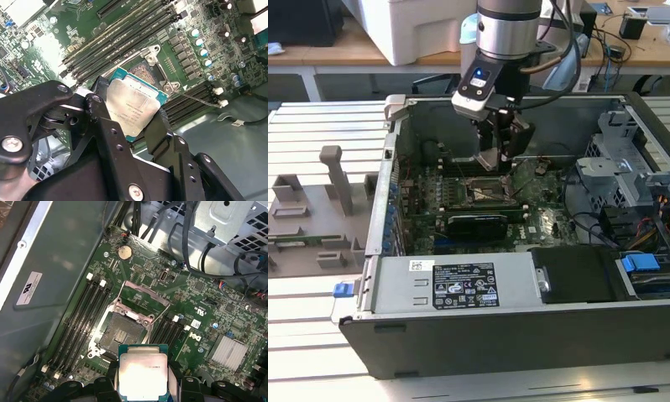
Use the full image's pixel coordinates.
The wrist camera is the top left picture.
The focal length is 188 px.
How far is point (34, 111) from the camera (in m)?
0.082
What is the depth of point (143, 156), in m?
0.280
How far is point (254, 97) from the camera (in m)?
0.238
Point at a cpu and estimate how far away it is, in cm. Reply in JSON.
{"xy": [134, 107], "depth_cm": 14.6}
